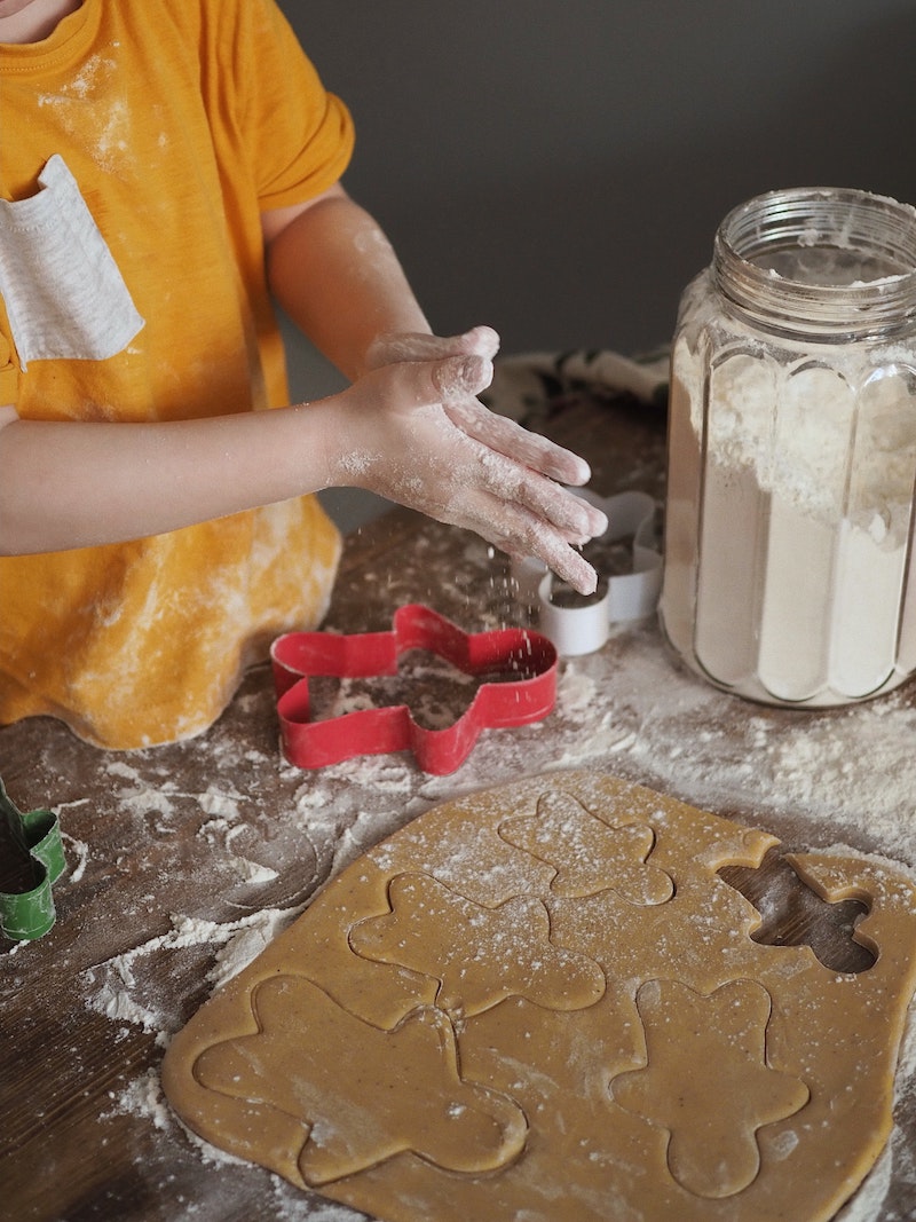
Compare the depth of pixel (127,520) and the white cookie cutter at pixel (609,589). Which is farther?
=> The white cookie cutter at pixel (609,589).
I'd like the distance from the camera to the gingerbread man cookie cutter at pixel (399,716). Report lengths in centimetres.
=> I'd say 82.3cm.
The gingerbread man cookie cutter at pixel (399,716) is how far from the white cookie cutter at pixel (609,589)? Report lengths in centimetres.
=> About 12.4cm.
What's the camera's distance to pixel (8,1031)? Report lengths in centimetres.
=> Depth: 72.3cm.
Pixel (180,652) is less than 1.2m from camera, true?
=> yes
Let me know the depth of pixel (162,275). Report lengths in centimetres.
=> It's about 80.8cm away.
